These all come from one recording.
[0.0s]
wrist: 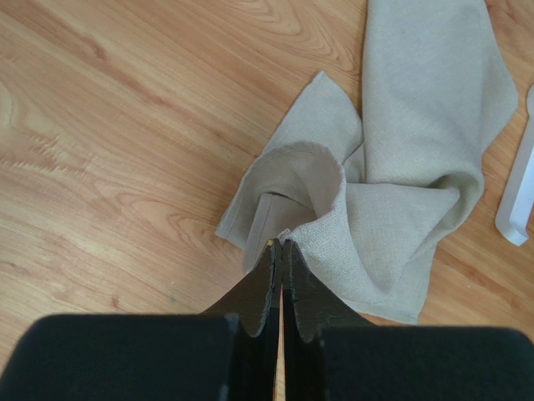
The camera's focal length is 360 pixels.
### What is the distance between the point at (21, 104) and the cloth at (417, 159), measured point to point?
I'd say 13 inches.

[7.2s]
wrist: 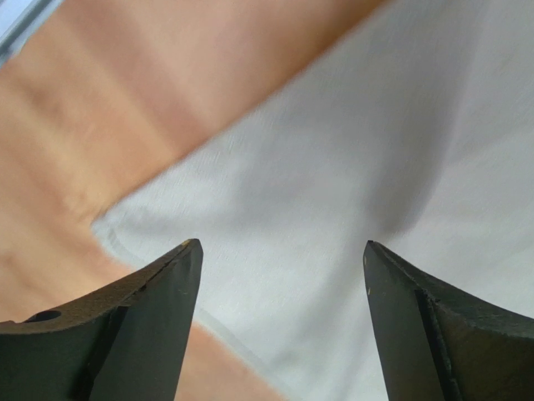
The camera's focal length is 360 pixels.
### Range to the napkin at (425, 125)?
Close to 6 inches.

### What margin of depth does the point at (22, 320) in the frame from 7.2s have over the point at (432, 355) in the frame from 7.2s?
Close to 8 inches.

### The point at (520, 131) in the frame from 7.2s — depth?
It's roughly 5 inches from the lens.

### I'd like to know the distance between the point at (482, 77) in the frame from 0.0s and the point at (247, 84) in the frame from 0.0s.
They're about 10 inches apart.

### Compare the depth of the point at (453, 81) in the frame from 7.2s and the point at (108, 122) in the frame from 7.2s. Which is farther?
The point at (108, 122) in the frame from 7.2s sits farther back.

